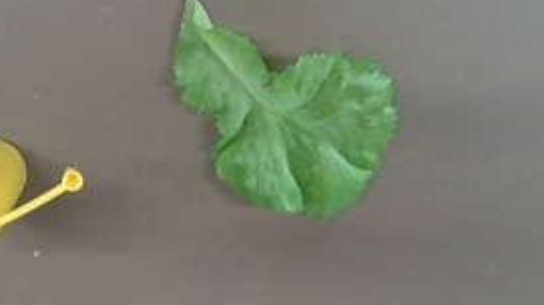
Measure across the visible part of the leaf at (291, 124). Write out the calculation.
Real size ≈ 14.4 cm
Edge pixels: (178, 84), (380, 156)
Apparent size = √((380 − 178)² + (156 − 84)²) = 214 px
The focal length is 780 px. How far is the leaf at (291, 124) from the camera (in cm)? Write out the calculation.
Distance from the camera = focal length × real size ÷ apparent size = 780 × 14.4 ÷ 214 = 52.5 cm
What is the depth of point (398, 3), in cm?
49.5
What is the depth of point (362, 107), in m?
0.505
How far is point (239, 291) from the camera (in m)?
0.548
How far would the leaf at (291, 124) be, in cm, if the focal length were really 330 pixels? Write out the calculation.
Distance from the camera = focal length × real size ÷ apparent size = 330 × 14.4 ÷ 214 = 22.2 cm
